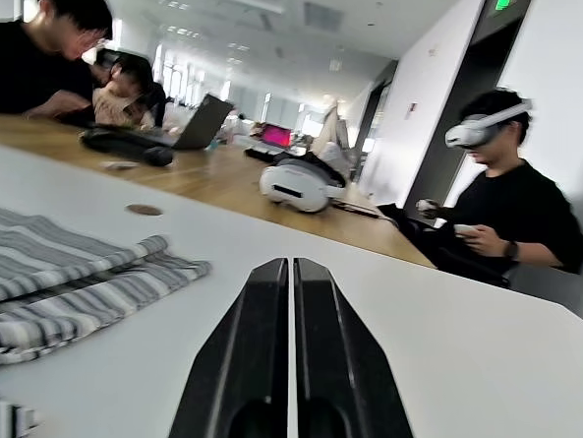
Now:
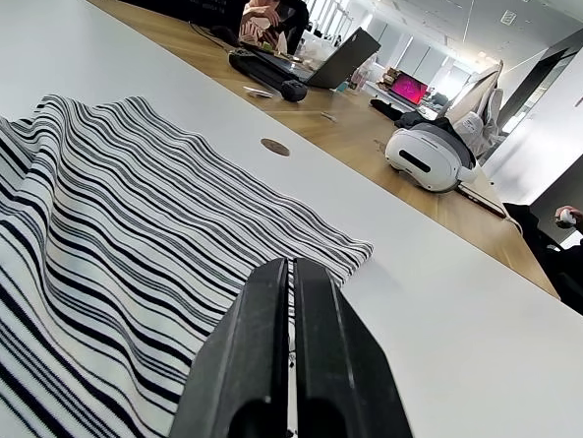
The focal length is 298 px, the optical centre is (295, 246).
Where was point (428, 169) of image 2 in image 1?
[300, 195]
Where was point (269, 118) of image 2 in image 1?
[134, 185]
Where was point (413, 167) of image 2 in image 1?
[288, 196]
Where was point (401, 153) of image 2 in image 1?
[274, 187]
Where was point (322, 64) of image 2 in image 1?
[184, 129]
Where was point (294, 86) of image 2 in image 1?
[157, 152]
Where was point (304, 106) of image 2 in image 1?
[174, 168]
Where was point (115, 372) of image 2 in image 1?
out of view
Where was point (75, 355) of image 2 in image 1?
out of view
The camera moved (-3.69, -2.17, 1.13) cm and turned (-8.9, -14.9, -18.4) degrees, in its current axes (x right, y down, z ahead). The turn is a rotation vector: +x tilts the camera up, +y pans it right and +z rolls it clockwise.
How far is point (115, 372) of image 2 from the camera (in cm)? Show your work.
In image 1: out of view, so can't triangulate
Depth by eye ≈ 13.2 cm
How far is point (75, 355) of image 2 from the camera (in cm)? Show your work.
In image 1: out of view, so can't triangulate
Depth by eye ≈ 12.9 cm
